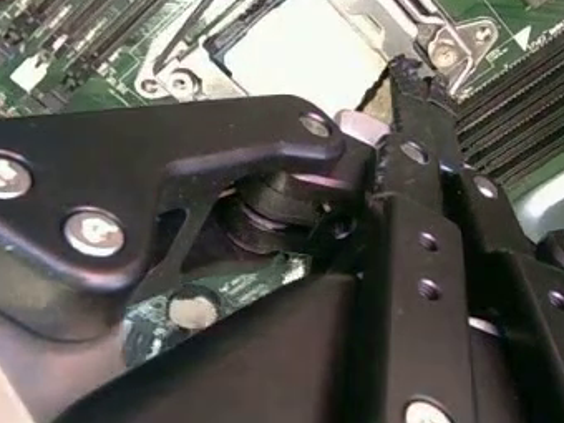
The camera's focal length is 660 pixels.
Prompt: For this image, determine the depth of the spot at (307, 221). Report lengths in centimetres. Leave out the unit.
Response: 11

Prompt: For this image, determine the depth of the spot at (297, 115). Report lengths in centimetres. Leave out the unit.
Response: 11

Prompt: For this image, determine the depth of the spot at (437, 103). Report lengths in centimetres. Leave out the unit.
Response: 15

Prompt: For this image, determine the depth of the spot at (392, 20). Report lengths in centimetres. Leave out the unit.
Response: 19

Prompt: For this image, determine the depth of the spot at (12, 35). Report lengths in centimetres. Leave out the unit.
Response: 20

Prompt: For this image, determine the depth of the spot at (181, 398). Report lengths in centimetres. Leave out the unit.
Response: 6

